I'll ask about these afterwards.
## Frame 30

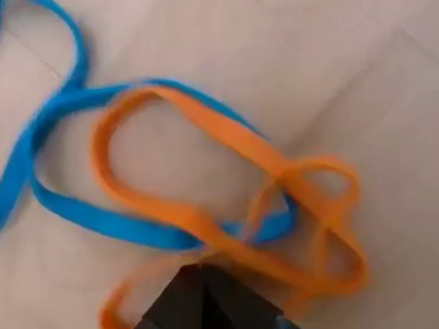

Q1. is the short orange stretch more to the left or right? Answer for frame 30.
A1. right

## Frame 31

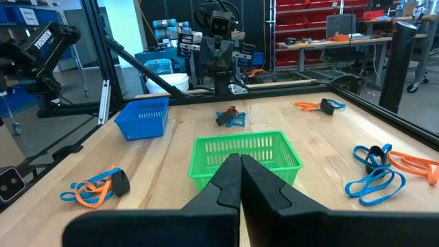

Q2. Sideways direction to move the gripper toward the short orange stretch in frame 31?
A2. right

